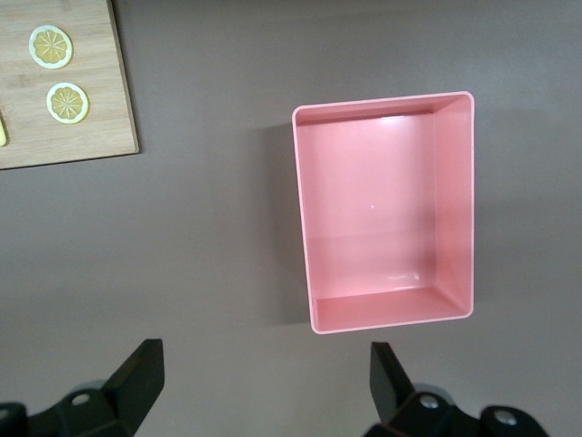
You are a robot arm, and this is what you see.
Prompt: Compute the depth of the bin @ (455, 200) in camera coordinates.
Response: Around 52.8 cm.

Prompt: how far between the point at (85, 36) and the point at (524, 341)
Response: Around 88.4 cm.

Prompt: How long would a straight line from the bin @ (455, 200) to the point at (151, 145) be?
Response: Around 47.5 cm.

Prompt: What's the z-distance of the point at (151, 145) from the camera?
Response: Around 55.0 cm.

